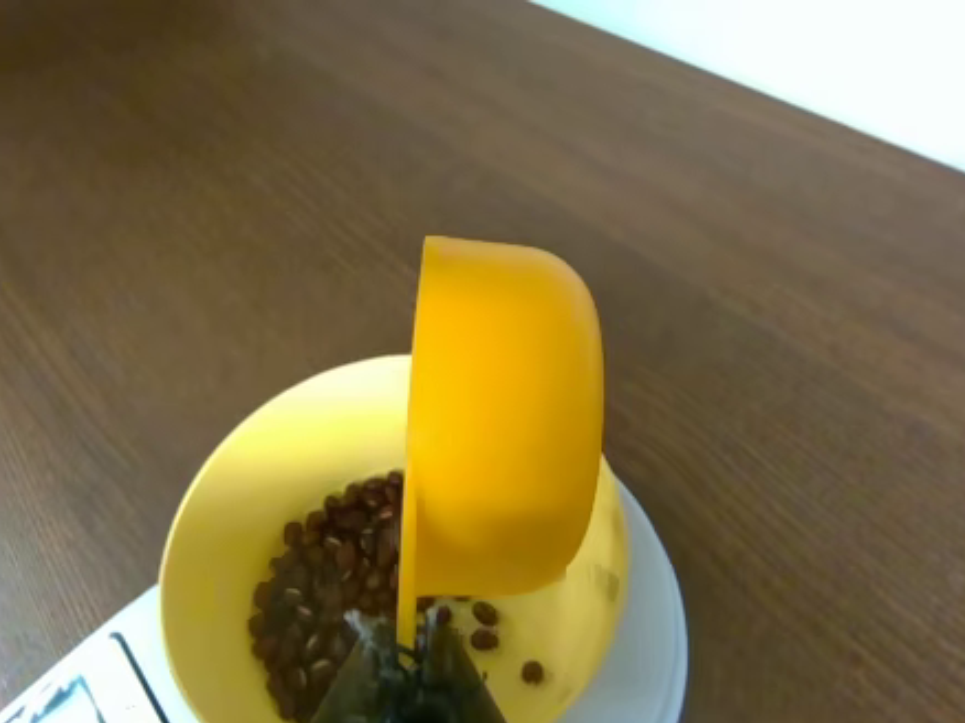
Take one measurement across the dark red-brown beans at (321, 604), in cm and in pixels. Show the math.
True size ~ 7.8 cm
Edges: (275, 702), (386, 472)
Size in pixels = sqrt((386 - 275)**2 + (702 - 472)**2) = 255 px
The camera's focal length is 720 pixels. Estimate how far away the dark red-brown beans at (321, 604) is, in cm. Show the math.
Depth = focal length * true size / size in pixels = 720 * 7.8 / 255 = 22.0 cm
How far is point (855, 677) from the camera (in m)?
0.223
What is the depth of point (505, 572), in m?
0.100
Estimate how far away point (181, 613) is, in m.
0.183
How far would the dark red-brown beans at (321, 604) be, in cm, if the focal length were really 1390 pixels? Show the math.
Depth = focal length * true size / size in pixels = 1390 * 7.8 / 255 = 42.5 cm
